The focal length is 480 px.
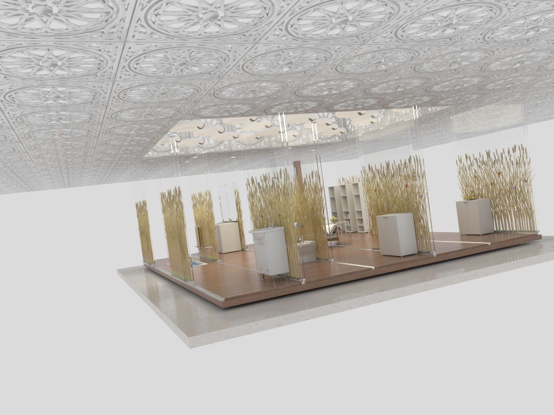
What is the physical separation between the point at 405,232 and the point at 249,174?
291 cm

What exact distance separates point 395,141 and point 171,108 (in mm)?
4002

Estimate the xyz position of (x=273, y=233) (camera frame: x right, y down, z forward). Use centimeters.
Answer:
(-5, 40, 735)

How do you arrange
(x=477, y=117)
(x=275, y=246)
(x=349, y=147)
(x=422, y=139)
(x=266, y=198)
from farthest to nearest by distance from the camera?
(x=422, y=139) > (x=349, y=147) > (x=477, y=117) > (x=266, y=198) > (x=275, y=246)

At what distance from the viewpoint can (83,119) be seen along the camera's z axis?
701 cm

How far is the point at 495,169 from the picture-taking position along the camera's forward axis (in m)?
9.74

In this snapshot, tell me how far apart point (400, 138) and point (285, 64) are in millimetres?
3651

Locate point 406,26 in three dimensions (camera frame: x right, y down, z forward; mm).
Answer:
(1287, -1798, 4766)

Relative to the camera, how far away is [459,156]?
10.6m

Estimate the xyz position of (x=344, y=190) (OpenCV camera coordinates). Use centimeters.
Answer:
(207, -52, 1477)

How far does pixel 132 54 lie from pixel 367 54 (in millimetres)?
2652

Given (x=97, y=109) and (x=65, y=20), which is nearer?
(x=65, y=20)

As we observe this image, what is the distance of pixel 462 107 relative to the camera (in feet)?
35.7

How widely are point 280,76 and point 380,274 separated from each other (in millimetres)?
3672

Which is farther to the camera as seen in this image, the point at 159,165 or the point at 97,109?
the point at 159,165

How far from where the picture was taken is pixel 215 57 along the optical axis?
16.2ft

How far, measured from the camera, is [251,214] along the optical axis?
340 inches

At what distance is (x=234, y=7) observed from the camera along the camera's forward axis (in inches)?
149

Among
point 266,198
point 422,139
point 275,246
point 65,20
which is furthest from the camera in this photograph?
point 422,139

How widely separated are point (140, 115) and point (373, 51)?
3640 millimetres

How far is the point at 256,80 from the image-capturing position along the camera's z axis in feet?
20.0

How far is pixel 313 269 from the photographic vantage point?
26.9ft

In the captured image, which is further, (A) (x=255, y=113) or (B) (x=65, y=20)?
(A) (x=255, y=113)
